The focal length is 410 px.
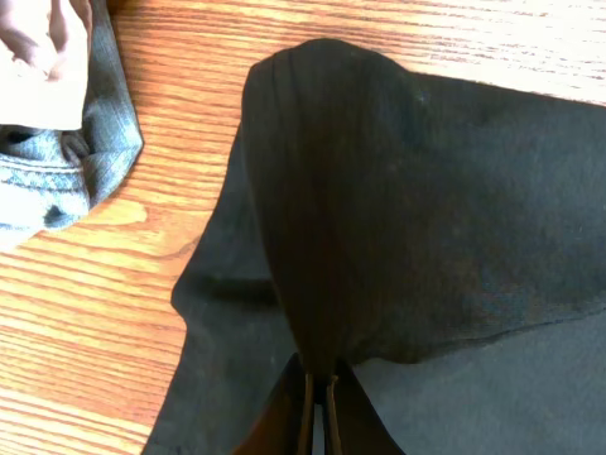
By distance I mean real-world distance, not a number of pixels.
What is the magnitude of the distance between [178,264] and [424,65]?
14.4 cm

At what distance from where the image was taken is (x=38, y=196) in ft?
0.504

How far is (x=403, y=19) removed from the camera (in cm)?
16.3

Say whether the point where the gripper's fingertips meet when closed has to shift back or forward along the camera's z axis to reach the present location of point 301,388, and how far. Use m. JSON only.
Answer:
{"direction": "back", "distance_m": 0.021}

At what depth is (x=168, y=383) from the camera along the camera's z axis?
0.718 feet

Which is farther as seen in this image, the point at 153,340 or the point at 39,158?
the point at 153,340

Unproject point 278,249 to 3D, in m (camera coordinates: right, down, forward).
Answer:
(-0.011, 0.010, 0.188)

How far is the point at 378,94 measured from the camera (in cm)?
16.9

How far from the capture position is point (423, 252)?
0.179 metres

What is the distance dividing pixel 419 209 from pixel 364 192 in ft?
0.082

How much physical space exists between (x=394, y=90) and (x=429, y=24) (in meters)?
0.029

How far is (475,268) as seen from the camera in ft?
0.573

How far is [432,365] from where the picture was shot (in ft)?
0.610

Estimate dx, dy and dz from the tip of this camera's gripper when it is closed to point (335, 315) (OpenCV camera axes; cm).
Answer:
(1.2, 0.7, 9.6)

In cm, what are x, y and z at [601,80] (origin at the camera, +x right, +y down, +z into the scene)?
(11.6, -5.7, 15.2)

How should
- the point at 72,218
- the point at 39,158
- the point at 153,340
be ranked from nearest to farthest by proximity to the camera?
the point at 39,158, the point at 72,218, the point at 153,340

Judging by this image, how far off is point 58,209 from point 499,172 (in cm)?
17.6

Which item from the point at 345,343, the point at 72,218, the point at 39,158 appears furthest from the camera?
the point at 345,343

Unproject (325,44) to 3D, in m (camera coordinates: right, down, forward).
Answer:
(0.009, -0.076, 0.169)

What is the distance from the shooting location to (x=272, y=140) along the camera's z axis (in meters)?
0.180

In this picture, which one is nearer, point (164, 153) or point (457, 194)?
point (457, 194)

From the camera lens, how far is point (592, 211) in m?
0.158

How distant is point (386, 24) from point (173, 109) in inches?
3.95

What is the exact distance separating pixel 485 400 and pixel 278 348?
0.323 ft

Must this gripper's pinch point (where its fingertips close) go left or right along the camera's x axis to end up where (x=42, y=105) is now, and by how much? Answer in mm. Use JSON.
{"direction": "left", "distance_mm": 88}

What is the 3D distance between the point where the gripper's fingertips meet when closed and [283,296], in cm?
9.8

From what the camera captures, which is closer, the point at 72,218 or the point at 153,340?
the point at 72,218
